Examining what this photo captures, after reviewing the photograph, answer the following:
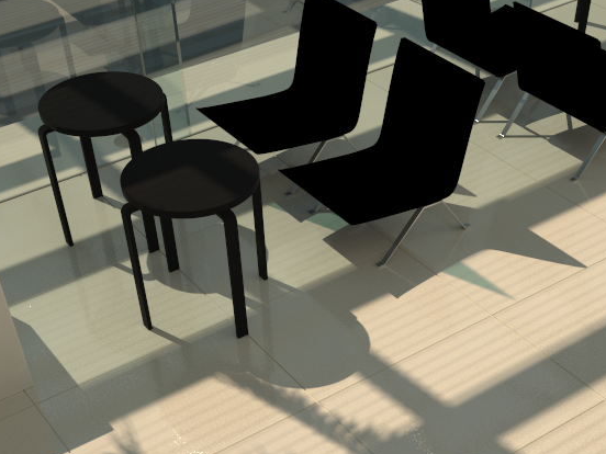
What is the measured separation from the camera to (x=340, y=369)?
483 cm

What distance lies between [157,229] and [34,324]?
105 cm

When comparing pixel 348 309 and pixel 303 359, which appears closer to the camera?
pixel 303 359

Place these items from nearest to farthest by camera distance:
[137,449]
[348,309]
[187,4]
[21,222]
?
[137,449] < [348,309] < [21,222] < [187,4]

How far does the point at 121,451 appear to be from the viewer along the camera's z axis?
4.40 meters

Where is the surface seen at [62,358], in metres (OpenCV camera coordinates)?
(-1.25, 0.67, 4.98)

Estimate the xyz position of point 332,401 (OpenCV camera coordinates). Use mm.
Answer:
(141, 834, 4626)

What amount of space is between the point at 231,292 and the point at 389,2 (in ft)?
9.65

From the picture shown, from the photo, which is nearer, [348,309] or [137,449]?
[137,449]

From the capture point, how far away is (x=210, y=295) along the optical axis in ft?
17.7

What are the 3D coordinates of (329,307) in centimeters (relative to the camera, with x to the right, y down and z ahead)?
(14, 43, 525)

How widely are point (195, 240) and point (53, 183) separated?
33.5 inches

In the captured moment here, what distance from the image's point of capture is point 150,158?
5.06m

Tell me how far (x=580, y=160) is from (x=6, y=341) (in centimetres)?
381

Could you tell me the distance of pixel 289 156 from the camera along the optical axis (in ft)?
21.7

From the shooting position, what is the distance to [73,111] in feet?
18.0

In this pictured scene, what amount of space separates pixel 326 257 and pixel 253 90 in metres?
1.81

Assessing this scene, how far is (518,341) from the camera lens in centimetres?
496

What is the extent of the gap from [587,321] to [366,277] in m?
1.23

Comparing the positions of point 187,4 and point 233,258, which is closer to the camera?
point 233,258

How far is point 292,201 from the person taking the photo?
6158 millimetres

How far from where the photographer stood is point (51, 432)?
452 centimetres

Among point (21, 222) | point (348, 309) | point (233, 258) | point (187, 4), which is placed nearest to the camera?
point (233, 258)
